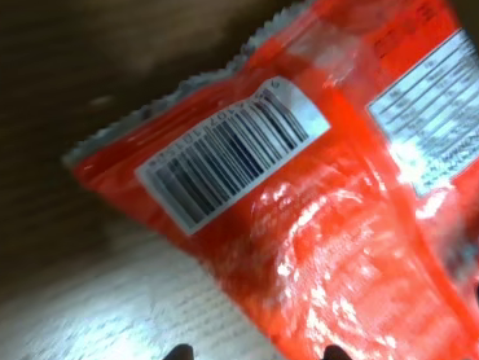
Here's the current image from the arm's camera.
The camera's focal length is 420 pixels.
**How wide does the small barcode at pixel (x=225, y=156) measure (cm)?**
2.0 centimeters

